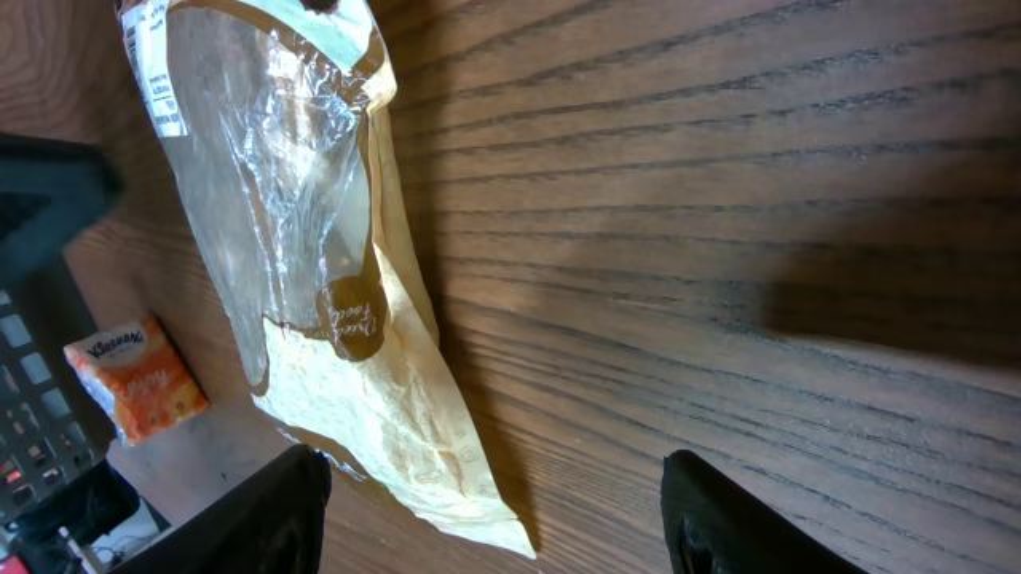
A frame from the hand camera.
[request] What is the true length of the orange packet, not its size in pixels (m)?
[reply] Approximately 0.073 m.
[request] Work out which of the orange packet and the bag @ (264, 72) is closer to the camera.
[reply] The bag.
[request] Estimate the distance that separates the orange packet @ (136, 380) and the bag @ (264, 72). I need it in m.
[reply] Approximately 0.287 m.
